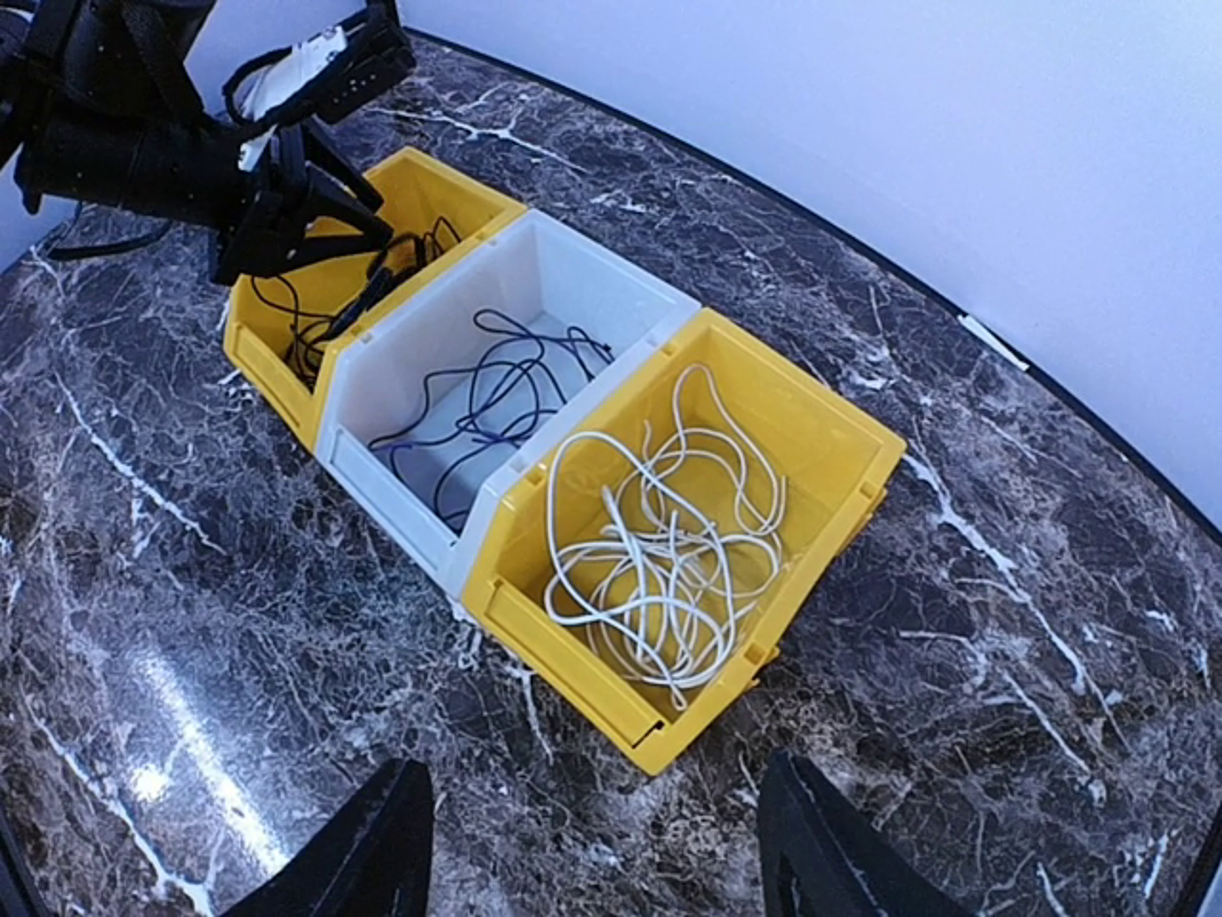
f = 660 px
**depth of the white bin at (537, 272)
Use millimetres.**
About 380 mm.

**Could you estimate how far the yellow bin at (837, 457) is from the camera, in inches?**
About 12.0 in.

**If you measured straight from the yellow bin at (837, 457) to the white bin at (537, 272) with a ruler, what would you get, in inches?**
About 8.0 in.

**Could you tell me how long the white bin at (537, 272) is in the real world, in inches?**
About 7.2 in.

